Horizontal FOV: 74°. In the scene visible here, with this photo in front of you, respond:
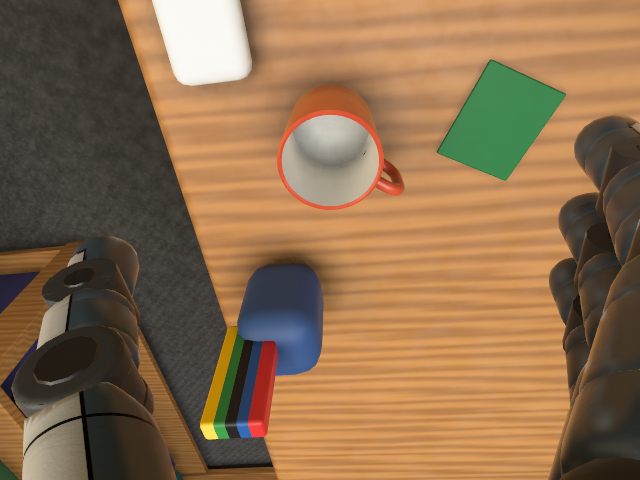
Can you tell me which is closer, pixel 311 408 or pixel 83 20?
pixel 311 408

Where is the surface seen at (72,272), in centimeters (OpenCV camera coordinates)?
(-6.9, 0.9, 11.8)

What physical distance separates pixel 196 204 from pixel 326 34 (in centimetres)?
23.3

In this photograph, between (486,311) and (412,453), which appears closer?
(486,311)

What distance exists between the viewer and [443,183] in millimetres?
471

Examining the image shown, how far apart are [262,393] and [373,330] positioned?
0.822 ft

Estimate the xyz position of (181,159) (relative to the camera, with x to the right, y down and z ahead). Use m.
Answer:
(-0.151, -0.088, 0.465)

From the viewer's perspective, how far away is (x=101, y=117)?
47.13 inches

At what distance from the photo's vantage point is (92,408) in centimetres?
7.7

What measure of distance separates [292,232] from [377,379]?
289mm

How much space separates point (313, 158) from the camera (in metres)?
0.45

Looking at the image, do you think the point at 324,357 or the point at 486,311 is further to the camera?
the point at 324,357

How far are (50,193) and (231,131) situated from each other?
116.3 cm

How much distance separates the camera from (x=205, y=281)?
1.51m

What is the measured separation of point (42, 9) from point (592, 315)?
1.35 metres

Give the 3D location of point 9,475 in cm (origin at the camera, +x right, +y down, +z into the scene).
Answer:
(-82.0, 62.2, 112.7)

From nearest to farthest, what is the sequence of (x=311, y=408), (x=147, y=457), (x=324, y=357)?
1. (x=147, y=457)
2. (x=324, y=357)
3. (x=311, y=408)

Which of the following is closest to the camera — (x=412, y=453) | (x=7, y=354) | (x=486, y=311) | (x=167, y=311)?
(x=486, y=311)

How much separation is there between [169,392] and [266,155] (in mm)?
1634

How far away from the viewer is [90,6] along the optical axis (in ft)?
3.43

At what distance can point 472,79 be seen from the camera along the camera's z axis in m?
0.41

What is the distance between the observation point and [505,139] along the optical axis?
1.437 ft

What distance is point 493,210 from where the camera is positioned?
48.8 cm
